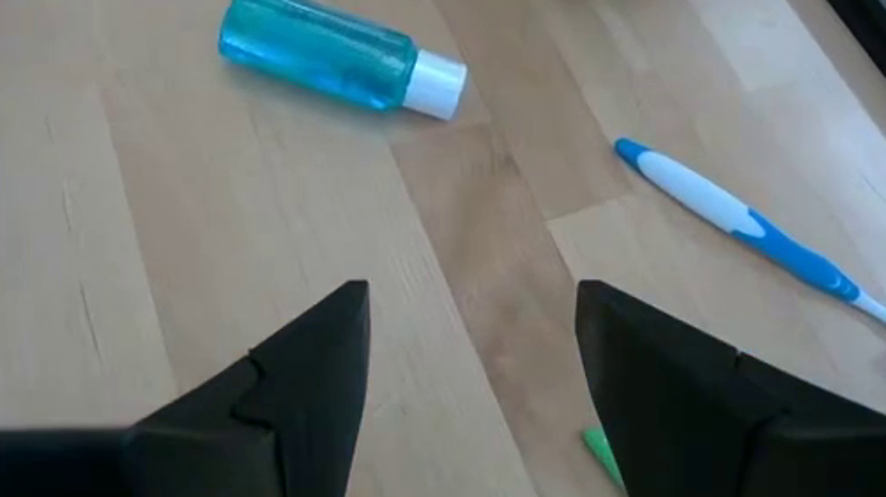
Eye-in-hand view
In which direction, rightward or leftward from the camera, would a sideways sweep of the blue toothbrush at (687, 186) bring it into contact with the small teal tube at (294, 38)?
leftward

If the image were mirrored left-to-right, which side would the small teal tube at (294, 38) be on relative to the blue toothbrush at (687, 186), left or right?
right

